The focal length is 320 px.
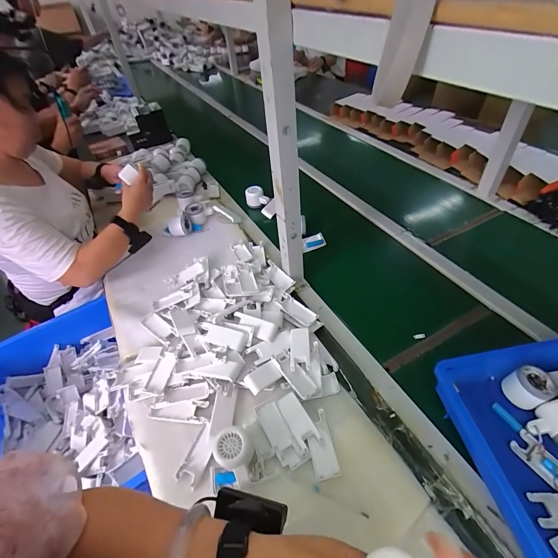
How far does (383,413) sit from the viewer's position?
0.562 meters

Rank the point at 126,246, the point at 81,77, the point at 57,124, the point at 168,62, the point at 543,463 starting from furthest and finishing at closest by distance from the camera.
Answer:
1. the point at 168,62
2. the point at 81,77
3. the point at 57,124
4. the point at 126,246
5. the point at 543,463

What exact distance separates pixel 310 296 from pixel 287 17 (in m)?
0.521

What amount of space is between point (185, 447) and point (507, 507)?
48.8 centimetres

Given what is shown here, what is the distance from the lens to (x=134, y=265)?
2.944 feet

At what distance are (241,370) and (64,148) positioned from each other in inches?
46.19

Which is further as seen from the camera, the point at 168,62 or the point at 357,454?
the point at 168,62

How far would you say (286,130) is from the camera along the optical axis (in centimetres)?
53.9

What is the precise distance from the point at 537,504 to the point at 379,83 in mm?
591

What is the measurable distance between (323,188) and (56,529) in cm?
94.1

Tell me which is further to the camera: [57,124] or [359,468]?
[57,124]

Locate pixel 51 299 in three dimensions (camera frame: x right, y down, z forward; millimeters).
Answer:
(-666, 59, 934)

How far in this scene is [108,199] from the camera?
3.676ft

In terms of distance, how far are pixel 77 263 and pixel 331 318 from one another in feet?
2.077

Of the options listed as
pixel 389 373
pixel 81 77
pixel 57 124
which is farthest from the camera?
pixel 81 77

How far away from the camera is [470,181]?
1079 mm

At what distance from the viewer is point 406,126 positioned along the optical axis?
4.330 ft

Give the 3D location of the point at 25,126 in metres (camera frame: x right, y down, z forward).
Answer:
(-0.564, -0.338, 0.710)

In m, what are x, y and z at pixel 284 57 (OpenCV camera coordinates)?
(0.008, -0.327, 0.472)

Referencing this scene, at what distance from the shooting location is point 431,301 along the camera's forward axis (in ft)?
2.882

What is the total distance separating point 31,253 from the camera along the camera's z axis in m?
0.756

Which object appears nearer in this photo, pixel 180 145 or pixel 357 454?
pixel 357 454

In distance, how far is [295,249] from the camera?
73.3 cm
